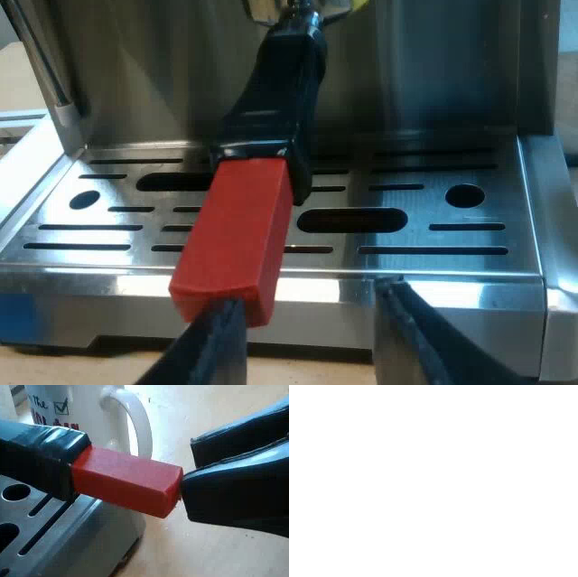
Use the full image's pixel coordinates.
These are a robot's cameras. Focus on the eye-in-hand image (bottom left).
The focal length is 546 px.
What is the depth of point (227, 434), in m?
0.26
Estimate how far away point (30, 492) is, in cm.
38.7
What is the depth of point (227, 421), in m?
0.56
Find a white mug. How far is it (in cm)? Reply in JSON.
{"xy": [78, 385], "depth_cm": 42.6}
